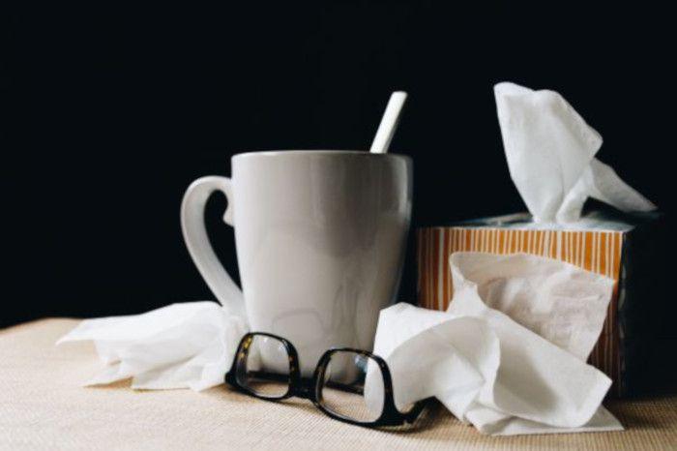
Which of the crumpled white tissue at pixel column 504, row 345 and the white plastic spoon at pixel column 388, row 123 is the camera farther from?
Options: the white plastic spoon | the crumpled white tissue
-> the white plastic spoon
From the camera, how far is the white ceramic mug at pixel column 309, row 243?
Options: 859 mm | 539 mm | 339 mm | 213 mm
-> 539 mm
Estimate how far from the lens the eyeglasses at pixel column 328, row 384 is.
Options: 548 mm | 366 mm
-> 548 mm
